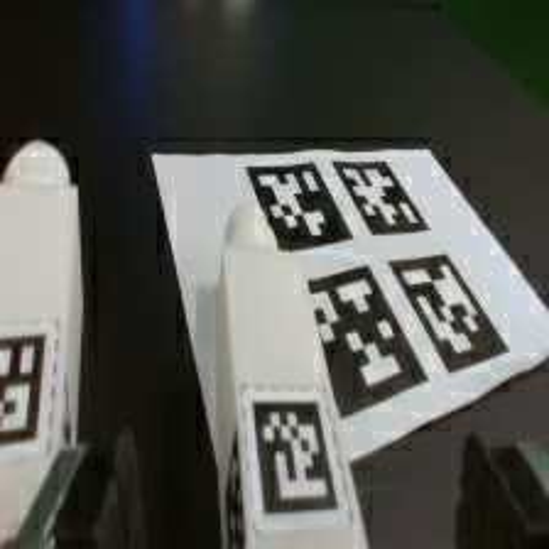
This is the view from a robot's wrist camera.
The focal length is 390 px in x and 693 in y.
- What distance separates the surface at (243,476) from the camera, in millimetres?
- 97 millimetres.
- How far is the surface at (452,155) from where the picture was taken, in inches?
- 12.3 inches.
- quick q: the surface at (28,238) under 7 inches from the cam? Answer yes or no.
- Yes.
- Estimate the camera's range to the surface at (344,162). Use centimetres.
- 26.3 centimetres.
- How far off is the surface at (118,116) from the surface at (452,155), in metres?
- 0.249 metres.
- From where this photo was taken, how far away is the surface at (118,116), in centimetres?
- 22.6 centimetres.
